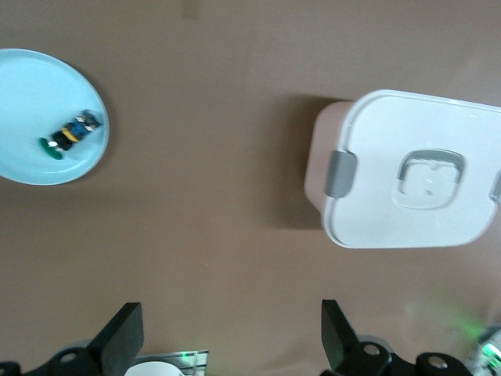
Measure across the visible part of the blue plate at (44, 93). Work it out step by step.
Actual size ≈ 17.8 cm
Edge pixels: (54, 58), (54, 184)
Apparent size = 184 - 58 = 126 px
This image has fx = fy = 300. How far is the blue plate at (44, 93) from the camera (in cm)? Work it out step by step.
Depth = focal length * actual size / apparent size = 300 * 17.8 / 126 = 42.4 cm
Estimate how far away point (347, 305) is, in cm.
71.7
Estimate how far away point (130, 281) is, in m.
0.553
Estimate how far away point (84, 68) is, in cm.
42.8
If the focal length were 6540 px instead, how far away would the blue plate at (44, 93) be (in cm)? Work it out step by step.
Depth = focal length * actual size / apparent size = 6540 * 17.8 / 126 = 923.9 cm
